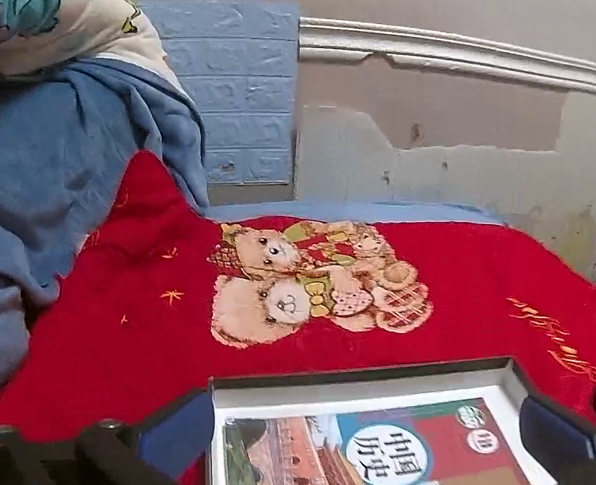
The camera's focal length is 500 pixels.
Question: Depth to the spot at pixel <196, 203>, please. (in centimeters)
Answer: The spot at pixel <196, 203> sits about 85.6 centimetres away.

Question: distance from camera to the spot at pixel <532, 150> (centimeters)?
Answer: It's about 120.6 centimetres away.

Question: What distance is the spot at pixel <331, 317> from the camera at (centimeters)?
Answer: Approximately 62.1 centimetres.

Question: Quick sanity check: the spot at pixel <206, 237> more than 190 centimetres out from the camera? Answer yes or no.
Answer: no

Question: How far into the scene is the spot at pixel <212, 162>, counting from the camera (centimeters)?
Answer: 107.6 centimetres, roughly.

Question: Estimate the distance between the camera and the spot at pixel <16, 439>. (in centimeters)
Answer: I'd estimate 8.3 centimetres.

